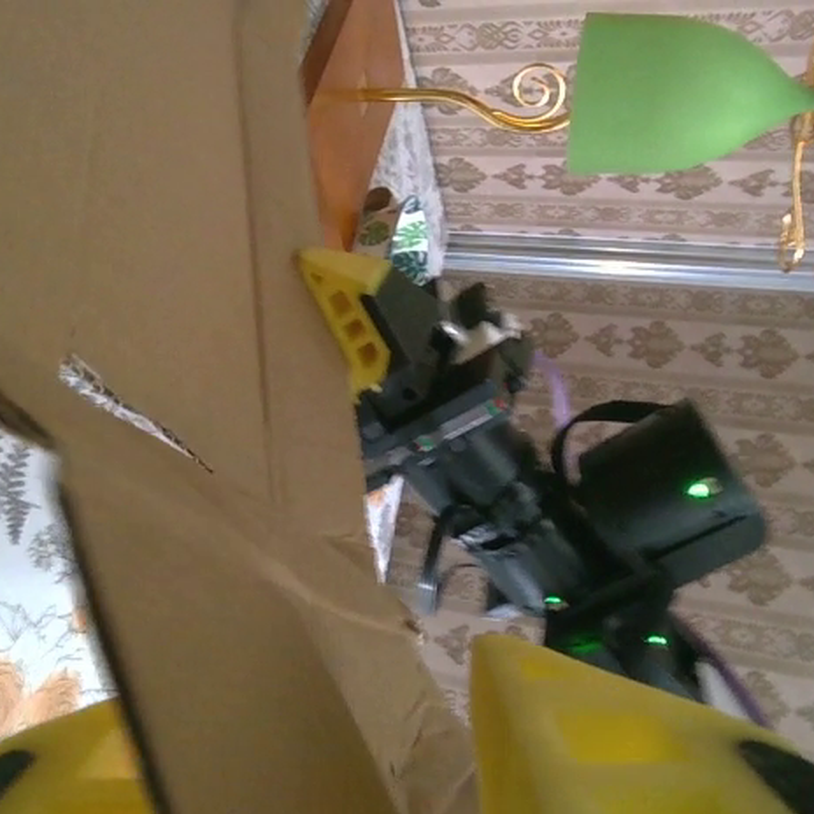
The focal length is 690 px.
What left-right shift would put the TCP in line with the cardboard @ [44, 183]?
From here, 10.3 cm to the left.
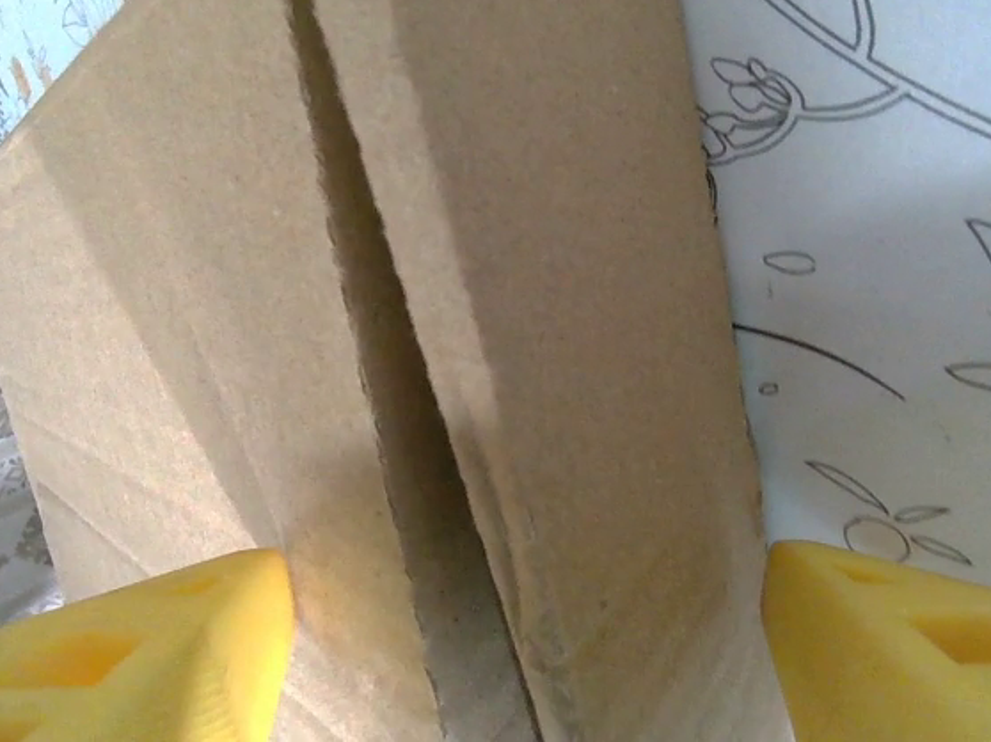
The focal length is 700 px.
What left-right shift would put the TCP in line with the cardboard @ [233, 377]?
From here, 3.9 cm to the left.
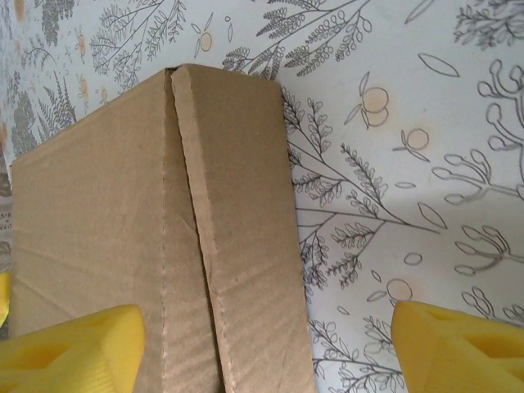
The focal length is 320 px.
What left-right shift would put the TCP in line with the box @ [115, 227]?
From here, 6.2 cm to the left.
